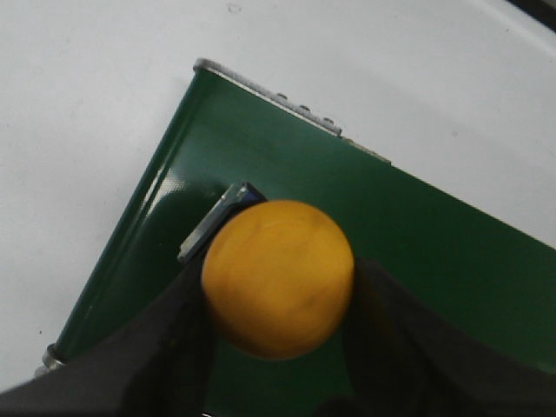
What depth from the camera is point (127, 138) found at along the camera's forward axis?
0.871 ft

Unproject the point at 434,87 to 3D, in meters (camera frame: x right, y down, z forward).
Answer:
(0.114, -0.074, 0.313)

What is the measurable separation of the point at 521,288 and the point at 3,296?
0.293 meters

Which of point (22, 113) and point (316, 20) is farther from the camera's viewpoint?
point (316, 20)

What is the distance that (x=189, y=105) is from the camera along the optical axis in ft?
0.682

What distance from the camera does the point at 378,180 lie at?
8.74 inches

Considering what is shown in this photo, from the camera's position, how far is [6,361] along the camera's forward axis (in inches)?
9.66

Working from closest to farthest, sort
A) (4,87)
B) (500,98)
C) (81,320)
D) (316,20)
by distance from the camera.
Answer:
(81,320), (4,87), (316,20), (500,98)

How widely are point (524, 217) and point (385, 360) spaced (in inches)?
11.29

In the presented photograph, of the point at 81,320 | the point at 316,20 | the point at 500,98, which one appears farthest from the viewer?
the point at 500,98

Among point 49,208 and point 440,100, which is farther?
point 440,100

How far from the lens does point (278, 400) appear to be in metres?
0.207

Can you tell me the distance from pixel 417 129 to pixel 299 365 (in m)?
0.186

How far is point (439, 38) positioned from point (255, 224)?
0.270 m

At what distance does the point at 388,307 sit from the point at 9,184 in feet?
0.795

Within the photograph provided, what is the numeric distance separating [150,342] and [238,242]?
3.5cm

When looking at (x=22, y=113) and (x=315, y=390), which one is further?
(x=22, y=113)

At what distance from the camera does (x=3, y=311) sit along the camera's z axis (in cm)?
24.7

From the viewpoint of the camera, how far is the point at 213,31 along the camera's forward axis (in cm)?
28.0

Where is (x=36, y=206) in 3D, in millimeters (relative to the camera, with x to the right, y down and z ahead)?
(-143, 10, 253)

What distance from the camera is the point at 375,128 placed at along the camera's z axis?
30.1cm

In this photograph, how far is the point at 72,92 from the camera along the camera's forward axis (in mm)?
260

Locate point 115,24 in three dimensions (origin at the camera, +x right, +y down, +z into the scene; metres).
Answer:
(-0.102, -0.102, 0.267)
